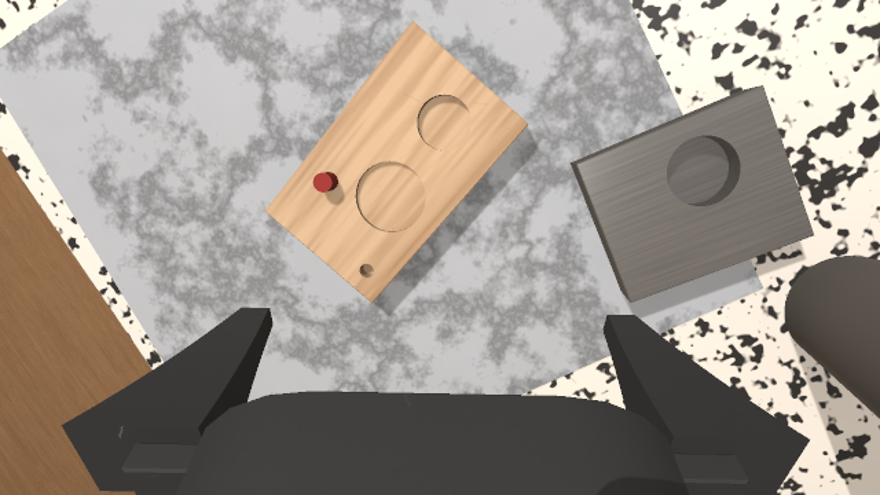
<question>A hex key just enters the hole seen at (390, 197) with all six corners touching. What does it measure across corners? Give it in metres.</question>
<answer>approx. 0.03 m</answer>
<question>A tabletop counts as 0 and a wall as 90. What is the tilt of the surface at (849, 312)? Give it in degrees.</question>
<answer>approx. 84 deg</answer>
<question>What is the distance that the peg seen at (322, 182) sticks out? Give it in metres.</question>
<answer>approx. 0.01 m</answer>
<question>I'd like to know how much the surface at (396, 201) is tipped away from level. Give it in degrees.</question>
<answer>approx. 0 deg</answer>
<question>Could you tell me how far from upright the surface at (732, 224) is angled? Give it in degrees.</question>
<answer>approx. 90 deg</answer>
